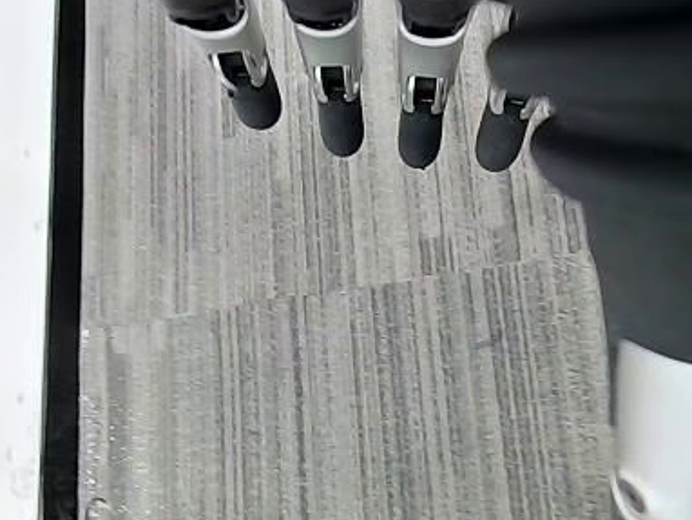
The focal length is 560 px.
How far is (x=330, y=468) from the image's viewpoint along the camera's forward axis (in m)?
0.565

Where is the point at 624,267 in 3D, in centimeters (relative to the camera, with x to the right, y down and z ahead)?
(3.1, 0.1, 6.1)

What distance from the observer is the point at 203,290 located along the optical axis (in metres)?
0.692

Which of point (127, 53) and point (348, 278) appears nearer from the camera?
point (348, 278)

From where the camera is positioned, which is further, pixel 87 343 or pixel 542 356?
pixel 87 343

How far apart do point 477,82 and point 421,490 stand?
417mm

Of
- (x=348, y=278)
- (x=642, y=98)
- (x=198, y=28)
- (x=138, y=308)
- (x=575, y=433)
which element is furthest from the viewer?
(x=138, y=308)

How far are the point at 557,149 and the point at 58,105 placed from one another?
853mm

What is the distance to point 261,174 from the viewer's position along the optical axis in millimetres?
691

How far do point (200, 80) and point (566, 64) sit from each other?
2.555 ft

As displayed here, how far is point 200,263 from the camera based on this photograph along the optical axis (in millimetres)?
704

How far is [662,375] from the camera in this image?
6.3cm

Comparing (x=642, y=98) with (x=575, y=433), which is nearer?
(x=642, y=98)

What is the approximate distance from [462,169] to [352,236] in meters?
0.137

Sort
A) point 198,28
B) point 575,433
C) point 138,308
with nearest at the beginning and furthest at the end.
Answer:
point 198,28
point 575,433
point 138,308

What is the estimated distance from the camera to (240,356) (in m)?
0.646

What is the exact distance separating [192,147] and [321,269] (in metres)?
0.264

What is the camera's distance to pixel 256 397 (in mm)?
624

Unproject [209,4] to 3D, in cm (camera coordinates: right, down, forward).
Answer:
(-2.6, -4.9, 11.4)

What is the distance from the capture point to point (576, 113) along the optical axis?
6.0 cm

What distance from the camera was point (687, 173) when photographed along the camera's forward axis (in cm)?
5.2

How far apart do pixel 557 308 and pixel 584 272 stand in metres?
0.041

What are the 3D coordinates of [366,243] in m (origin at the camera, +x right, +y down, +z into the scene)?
(0.024, -0.017, 0.607)
